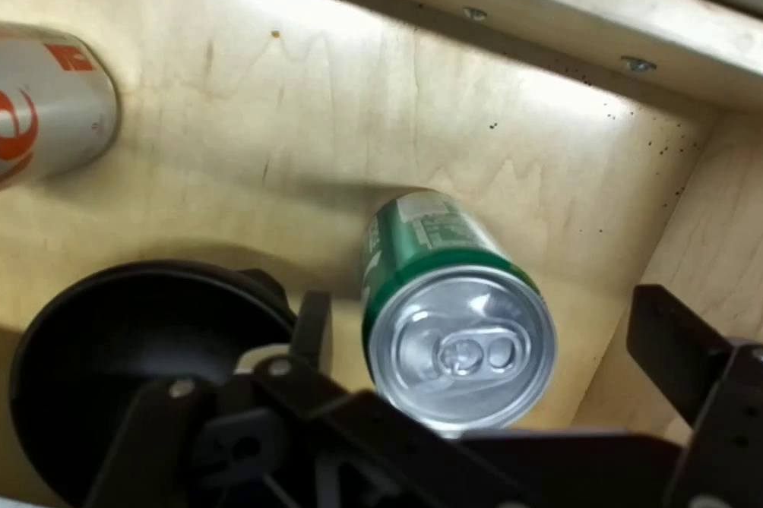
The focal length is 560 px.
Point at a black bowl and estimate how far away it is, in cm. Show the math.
Position in the image: (136, 337)
Opposite edges: (19, 440), (232, 271)
Size in pixels = sqrt((232 - 19)**2 + (440 - 271)**2) = 272 px
True size ~ 10.4 cm
Depth = focal length * true size / size in pixels = 560 * 10.4 / 272 = 21.4 cm
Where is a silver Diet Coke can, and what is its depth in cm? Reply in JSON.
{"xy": [30, 118], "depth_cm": 17.2}
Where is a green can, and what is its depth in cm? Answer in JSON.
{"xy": [466, 353], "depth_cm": 15.8}
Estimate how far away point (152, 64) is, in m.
0.228
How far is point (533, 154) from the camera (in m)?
0.238
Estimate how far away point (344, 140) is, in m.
0.236
